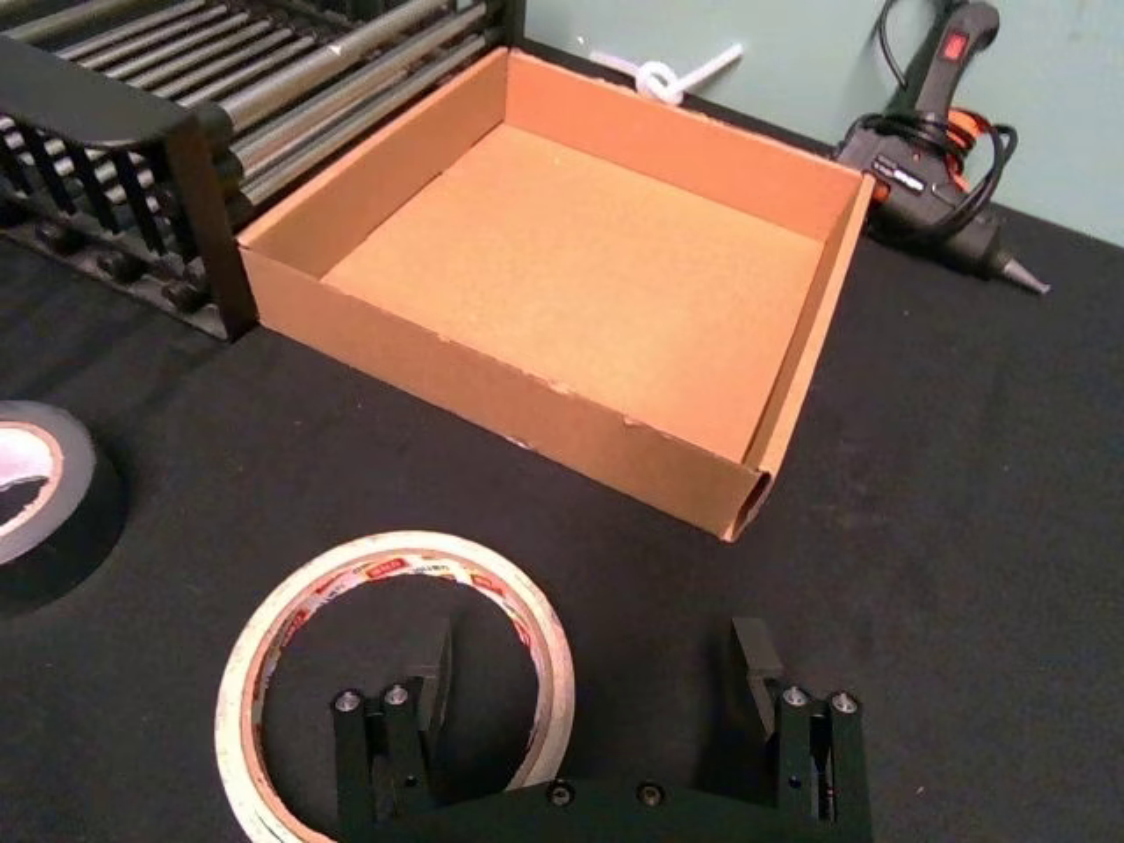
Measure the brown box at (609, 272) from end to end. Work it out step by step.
Real span ≈ 20.0 cm
Edge pixels: (348, 153), (813, 366)
Span in pixels = √((813 − 348)² + (366 − 153)²) = 511 px
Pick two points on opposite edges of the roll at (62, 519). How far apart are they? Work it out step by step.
Real span ≈ 5.1 cm
Edge pixels: (62, 411), (62, 594)
Span in pixels = 594 − 411 = 183 px
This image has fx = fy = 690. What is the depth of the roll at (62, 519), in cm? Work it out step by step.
Depth = focal length × real span / span in pixels = 690 × 5.1 / 183 = 19.2 cm
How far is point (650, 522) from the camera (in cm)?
23.3
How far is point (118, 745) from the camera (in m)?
0.172
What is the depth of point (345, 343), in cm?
25.3
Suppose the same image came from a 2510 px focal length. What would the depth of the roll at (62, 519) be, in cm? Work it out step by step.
Depth = focal length × real span / span in pixels = 2510 × 5.1 / 183 = 70.0 cm
